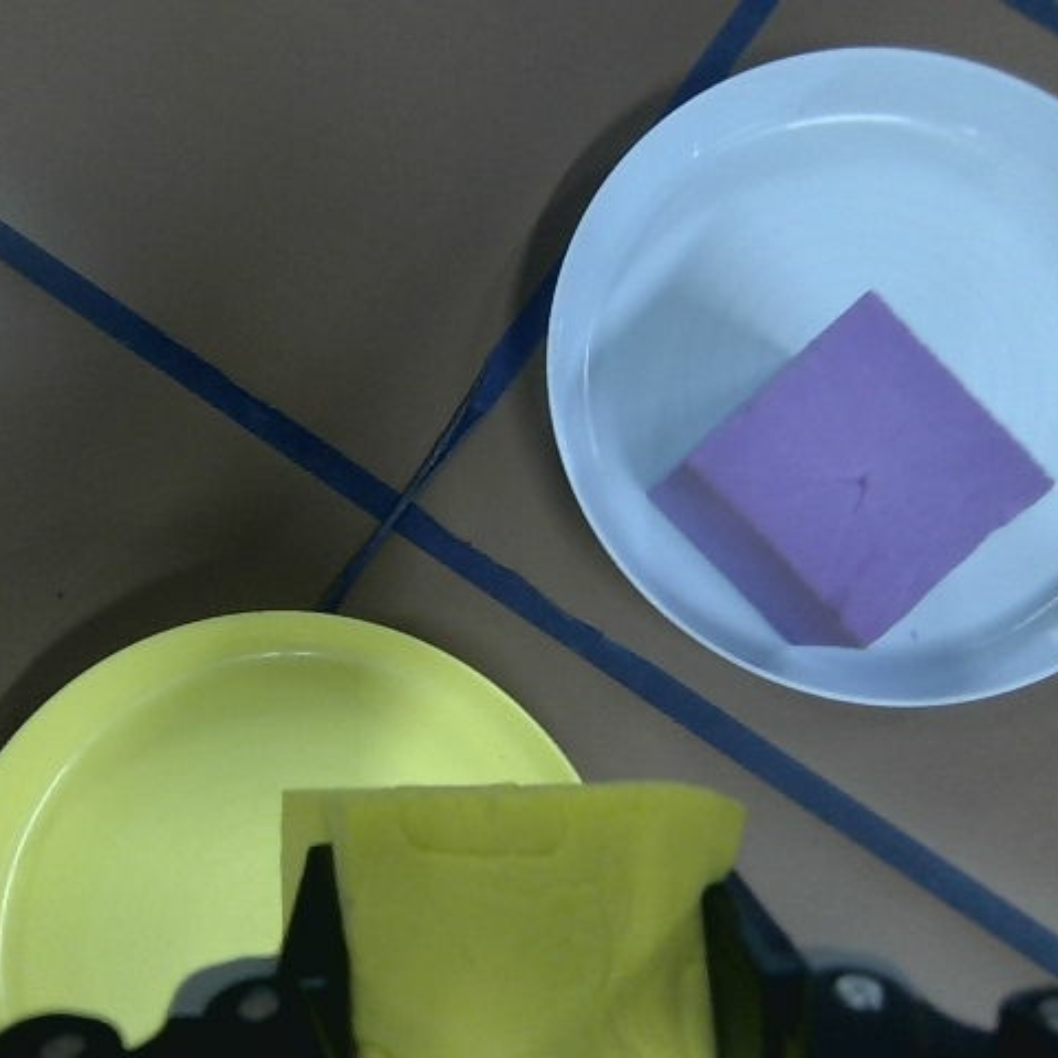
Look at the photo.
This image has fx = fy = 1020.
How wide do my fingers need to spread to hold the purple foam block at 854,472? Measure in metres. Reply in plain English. The span of the purple foam block at 854,472 from edge to edge is 0.072 metres.
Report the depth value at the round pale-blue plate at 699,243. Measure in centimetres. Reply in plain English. The range from the camera to the round pale-blue plate at 699,243 is 29.8 centimetres.
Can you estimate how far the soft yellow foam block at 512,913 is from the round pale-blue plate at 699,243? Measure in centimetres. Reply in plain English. Measured in 3D, the distance from the round pale-blue plate at 699,243 to the soft yellow foam block at 512,913 is 21.8 centimetres.
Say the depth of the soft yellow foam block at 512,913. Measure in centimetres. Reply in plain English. The soft yellow foam block at 512,913 lies at roughly 14.2 centimetres from the camera.
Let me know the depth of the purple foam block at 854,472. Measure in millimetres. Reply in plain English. Seen from the camera, the purple foam block at 854,472 lies at a depth of 228 millimetres.
